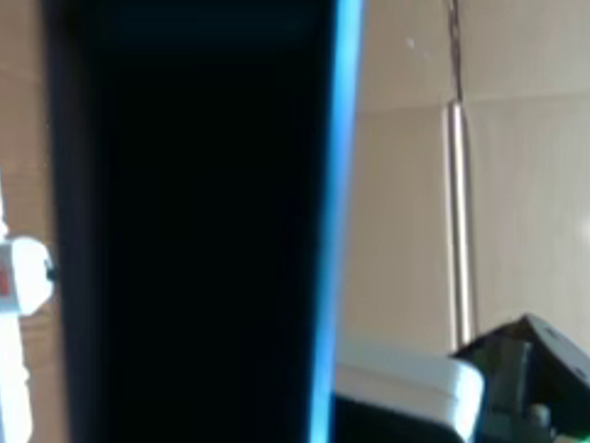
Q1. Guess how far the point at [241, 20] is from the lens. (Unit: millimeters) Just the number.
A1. 46

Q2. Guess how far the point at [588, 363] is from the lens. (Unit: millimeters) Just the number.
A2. 251

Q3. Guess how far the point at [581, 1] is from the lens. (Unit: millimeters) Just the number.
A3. 923

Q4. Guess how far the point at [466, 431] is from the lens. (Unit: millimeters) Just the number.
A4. 167

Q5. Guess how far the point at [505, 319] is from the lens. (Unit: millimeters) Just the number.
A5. 951

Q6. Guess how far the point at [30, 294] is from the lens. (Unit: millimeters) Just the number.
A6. 509

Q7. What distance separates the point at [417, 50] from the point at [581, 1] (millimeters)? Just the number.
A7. 180

